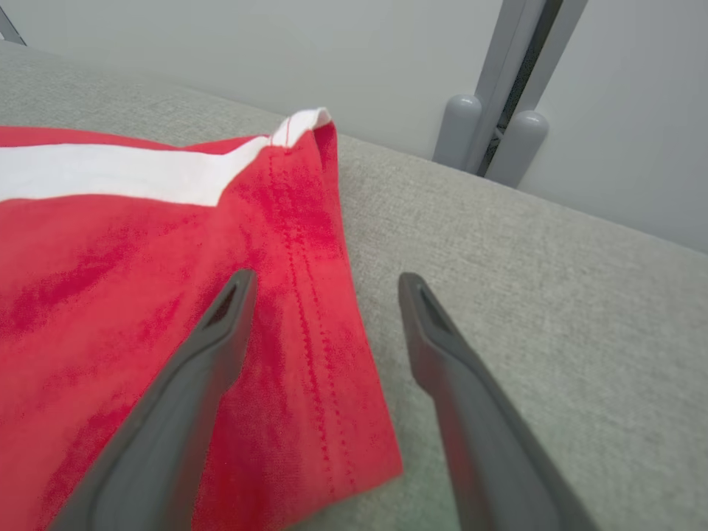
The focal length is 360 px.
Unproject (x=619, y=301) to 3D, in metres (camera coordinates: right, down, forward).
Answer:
(0.118, 0.016, 0.166)

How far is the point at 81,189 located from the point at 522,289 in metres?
0.204

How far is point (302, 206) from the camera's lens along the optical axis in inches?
5.83

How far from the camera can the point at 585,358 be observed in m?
0.147

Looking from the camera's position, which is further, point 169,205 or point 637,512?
point 169,205

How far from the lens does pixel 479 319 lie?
151 millimetres

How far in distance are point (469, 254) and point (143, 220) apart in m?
0.147

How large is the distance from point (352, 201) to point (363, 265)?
0.037m

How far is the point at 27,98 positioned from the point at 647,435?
380mm

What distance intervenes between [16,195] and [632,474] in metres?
0.265

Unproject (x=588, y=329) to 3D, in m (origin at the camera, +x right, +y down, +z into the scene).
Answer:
(0.098, 0.027, 0.156)

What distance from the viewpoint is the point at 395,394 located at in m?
0.128

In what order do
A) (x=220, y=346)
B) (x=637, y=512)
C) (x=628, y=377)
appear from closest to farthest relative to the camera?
(x=220, y=346) < (x=637, y=512) < (x=628, y=377)

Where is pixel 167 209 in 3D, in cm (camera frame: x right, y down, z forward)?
(-8.2, -2.5, 15.3)

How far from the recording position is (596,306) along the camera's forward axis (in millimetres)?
163

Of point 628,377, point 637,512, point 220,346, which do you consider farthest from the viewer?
point 628,377

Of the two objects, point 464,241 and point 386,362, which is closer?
point 386,362

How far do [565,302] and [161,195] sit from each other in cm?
18.6

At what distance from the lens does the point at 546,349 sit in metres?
0.147

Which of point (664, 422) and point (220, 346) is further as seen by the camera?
point (664, 422)

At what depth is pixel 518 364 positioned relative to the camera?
14.0 cm

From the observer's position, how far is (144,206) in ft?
0.503

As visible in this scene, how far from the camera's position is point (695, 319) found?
6.38 inches
